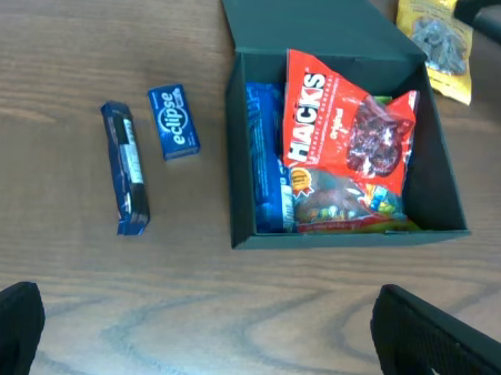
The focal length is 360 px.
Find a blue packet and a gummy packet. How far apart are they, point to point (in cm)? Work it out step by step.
Blue packet: at (127, 173), depth: about 34.9 cm
Gummy packet: at (347, 134), depth: about 34.7 cm
Gap across the image: about 21.5 cm
Depth gap = 34.9 - 34.7 = 0.2 cm
Distance = sqrt(gap across the image^2 + depth gap^2) = sqrt(21.5^2 + 0.2^2) = 21.5 cm
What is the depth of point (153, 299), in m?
0.343
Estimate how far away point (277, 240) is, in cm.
30.4
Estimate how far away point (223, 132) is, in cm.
40.6
